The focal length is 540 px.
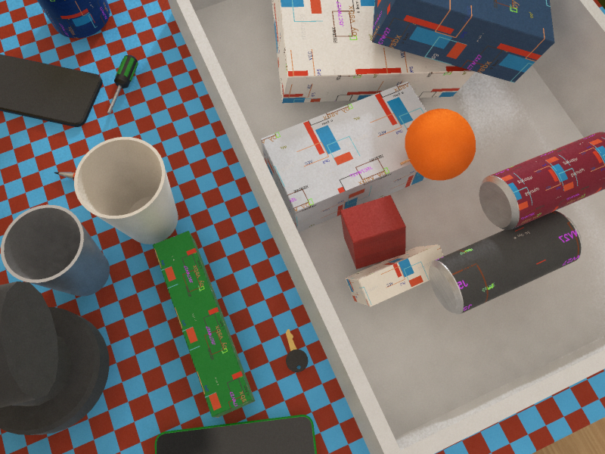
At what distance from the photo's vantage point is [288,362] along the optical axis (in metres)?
0.55

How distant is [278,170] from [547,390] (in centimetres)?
31.8

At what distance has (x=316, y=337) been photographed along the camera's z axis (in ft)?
1.84

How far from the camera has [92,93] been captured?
659mm

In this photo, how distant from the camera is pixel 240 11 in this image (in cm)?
70.8

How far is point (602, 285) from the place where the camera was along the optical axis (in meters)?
0.58

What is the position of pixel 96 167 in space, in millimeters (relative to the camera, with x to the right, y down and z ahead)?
(-204, -59, 530)

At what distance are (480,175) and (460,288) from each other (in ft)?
0.68

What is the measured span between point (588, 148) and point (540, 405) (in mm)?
256

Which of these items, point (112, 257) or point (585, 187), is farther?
point (112, 257)

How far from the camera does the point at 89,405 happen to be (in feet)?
1.72

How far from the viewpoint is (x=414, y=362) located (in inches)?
21.62

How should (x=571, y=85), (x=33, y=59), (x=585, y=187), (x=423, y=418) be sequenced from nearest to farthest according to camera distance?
(x=585, y=187), (x=423, y=418), (x=571, y=85), (x=33, y=59)

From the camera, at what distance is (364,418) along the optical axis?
0.45m

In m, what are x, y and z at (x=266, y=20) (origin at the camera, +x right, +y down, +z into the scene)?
(-0.047, -0.270, 0.702)

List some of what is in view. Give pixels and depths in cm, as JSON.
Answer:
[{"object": "can", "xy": [504, 262], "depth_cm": 47.2}, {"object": "box", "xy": [203, 325], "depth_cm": 52.8}, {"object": "cup", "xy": [52, 250], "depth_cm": 56.0}]

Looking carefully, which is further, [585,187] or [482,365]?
[482,365]

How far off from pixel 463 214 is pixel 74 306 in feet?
1.44
